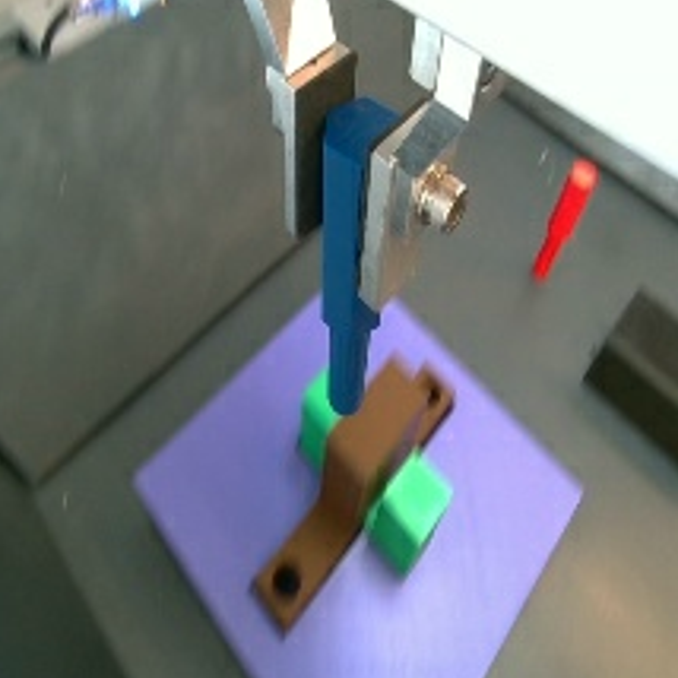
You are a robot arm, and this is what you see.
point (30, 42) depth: 26.8 inches.
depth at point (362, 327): 6.7 inches.
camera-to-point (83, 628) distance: 12.8 inches.
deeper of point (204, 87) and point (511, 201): Point (511, 201).
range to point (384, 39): 22.5 inches.
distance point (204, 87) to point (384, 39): 9.1 inches.
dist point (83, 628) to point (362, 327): 11.1 inches.
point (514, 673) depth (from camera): 14.1 inches.
